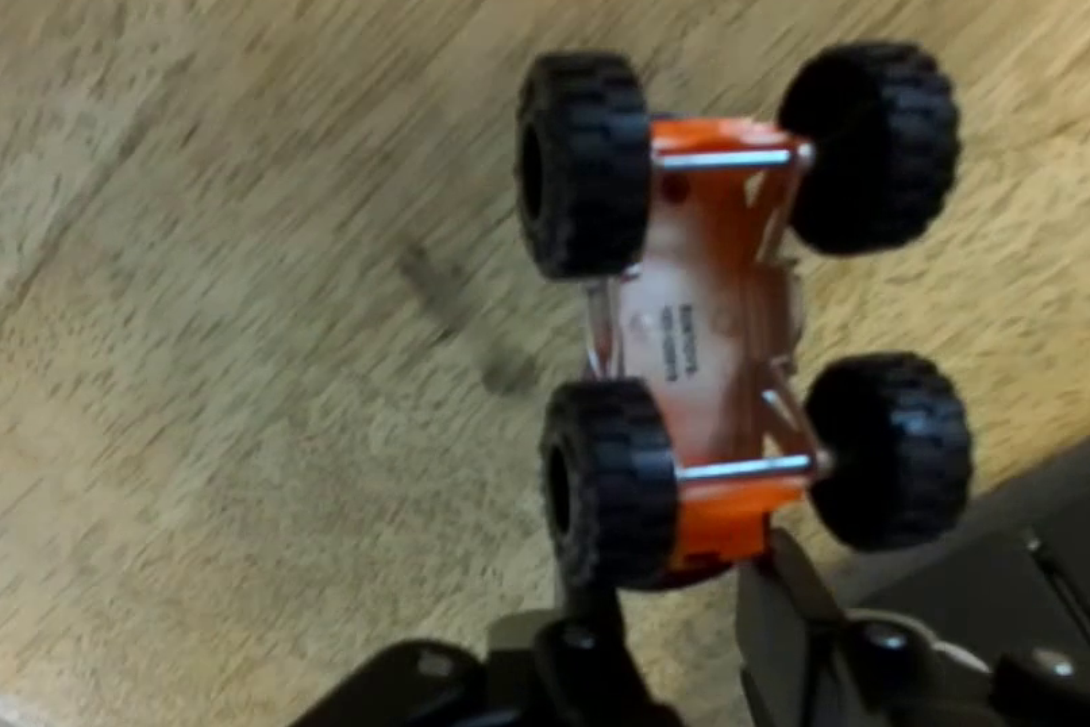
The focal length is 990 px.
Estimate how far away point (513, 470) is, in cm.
23.8
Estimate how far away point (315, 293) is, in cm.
21.5
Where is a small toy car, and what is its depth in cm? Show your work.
Location: (789, 174)
Edges: (737, 119), (754, 555)
Size in pixels = sqrt((754 - 737)**2 + (555 - 119)**2) = 436 px
Real size ~ 6.0 cm
Depth = focal length * real size / size in pixels = 990 * 6.0 / 436 = 13.6 cm
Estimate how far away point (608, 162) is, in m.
0.118
